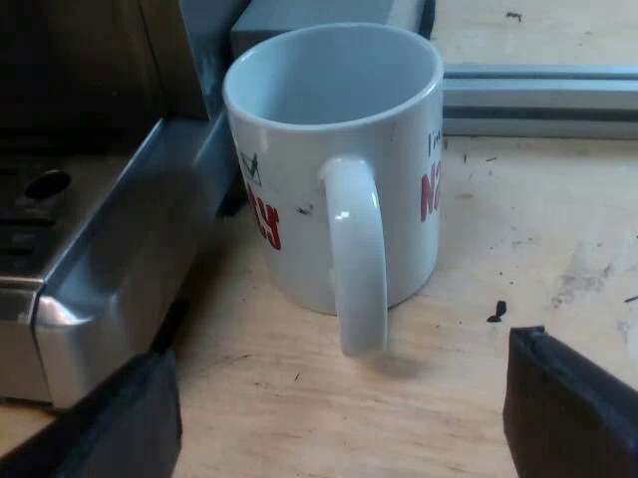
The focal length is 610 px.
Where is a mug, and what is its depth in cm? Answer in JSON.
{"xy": [334, 179], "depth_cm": 19.6}
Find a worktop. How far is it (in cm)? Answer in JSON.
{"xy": [449, 398], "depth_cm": 22.4}
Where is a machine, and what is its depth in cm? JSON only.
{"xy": [100, 269], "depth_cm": 21.7}
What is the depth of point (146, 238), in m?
0.231
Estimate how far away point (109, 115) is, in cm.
29.1
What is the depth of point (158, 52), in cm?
26.9
